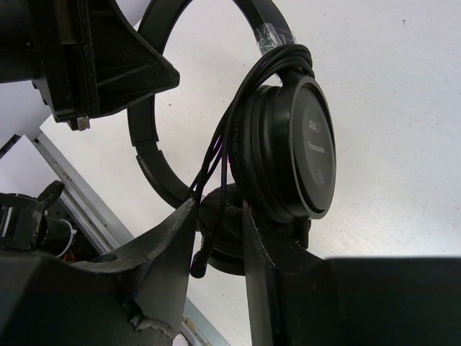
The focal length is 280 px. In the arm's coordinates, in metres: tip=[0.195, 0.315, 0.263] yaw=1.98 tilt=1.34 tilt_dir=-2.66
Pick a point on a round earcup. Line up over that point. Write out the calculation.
Round earcup: at (306, 148)
Where the gripper would land: (223, 213)
Offset right in the picture ≈ 0.048 m
Offset up in the picture ≈ 0.022 m
Picture right, in the arm's axes = (cos(yaw), sin(yaw)) = (cos(1.98), sin(1.98)) = (-0.398, 0.917)
Picture up, in the arm's axes = (-sin(yaw), cos(yaw)) = (-0.917, -0.398)
Move = offset right · picture right + offset up · picture up = 0.048 · (-0.398, 0.917) + 0.022 · (-0.917, -0.398) = (-0.039, 0.035) m
Target = tip + move = (0.195, 0.315) + (-0.039, 0.035) = (0.156, 0.350) m
Length of the move = √((-0.039)² + 0.035²) = 0.052 m
Lined up already (within 0.02 m)? 0.052 ≥ 0.02, so no
